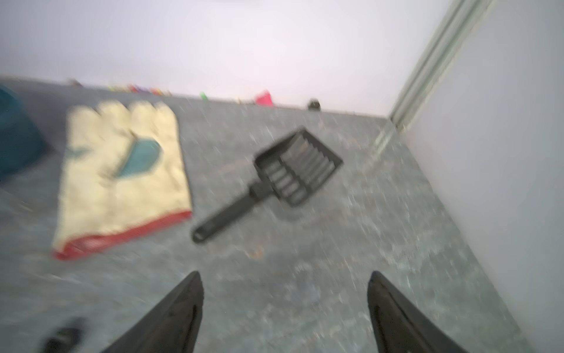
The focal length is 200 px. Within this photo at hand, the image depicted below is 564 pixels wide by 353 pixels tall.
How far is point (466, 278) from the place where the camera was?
25.7 cm

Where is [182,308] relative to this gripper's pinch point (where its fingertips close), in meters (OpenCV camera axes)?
(-0.041, 0.001, -0.015)

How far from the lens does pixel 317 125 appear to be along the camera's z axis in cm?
41.9

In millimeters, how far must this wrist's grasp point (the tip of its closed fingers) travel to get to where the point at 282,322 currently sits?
139

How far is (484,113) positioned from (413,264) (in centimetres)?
27.2

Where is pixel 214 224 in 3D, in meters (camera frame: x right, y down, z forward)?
(-0.083, 0.058, 0.242)

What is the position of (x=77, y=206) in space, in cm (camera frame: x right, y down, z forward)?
(-24.2, 3.6, 23.3)

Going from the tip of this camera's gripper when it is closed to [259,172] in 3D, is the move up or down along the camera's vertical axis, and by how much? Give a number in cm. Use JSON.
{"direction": "up", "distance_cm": 5.1}

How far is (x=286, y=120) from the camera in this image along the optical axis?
415mm

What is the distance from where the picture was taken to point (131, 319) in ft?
0.609

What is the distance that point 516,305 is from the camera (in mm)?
246

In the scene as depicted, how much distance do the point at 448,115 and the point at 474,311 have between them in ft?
1.048

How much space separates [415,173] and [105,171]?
49.5cm

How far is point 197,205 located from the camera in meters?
0.265

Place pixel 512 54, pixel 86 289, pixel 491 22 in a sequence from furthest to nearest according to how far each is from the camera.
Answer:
1. pixel 491 22
2. pixel 512 54
3. pixel 86 289

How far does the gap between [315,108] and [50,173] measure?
1.529 feet

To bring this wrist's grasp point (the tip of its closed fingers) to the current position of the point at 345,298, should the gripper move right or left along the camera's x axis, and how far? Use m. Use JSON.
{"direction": "right", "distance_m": 0.072}

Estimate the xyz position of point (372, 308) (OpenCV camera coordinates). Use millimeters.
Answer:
(40, 56, 87)

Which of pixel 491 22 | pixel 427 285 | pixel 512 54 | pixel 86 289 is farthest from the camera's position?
pixel 491 22

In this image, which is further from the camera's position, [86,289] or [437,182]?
[437,182]

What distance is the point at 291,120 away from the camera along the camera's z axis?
415 mm

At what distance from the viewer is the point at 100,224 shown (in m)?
0.221

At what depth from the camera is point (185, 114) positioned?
384mm

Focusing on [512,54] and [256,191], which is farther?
[512,54]

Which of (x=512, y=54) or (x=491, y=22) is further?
(x=491, y=22)

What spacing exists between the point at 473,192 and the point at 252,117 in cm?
41.4

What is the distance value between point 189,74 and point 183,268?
344 millimetres
